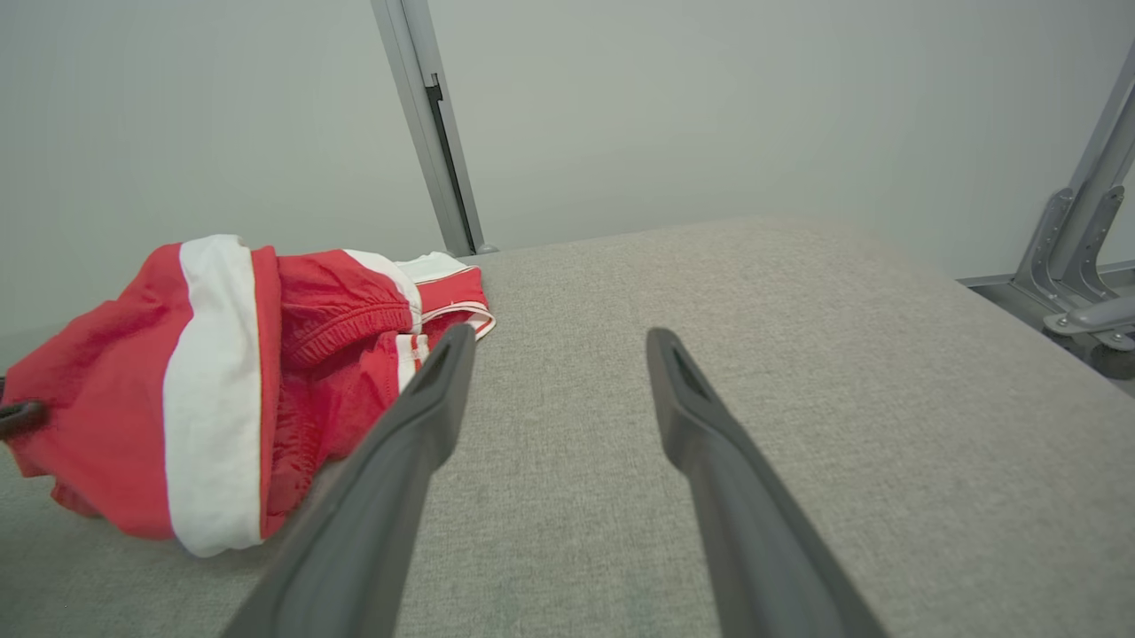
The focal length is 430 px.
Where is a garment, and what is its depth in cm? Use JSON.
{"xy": [223, 379], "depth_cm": 16.8}
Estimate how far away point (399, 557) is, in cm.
6.5
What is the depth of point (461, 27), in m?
0.54
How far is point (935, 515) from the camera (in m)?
0.16
